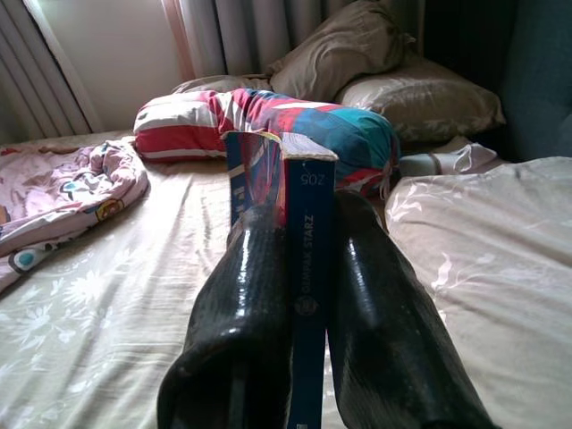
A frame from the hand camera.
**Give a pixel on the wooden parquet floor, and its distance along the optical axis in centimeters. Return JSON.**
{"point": null, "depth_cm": null}

**Where in the image do you see the thin book, and how far from the camera (in centimeters)? Return JSON.**
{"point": [308, 269], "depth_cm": 7.5}

**How far into the scene is the spot at pixel (x=85, y=232), counting from the camera (centimeters)? Return JSON.**
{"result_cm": 87.8}

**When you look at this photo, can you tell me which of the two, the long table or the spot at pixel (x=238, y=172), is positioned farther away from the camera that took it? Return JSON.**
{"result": null}

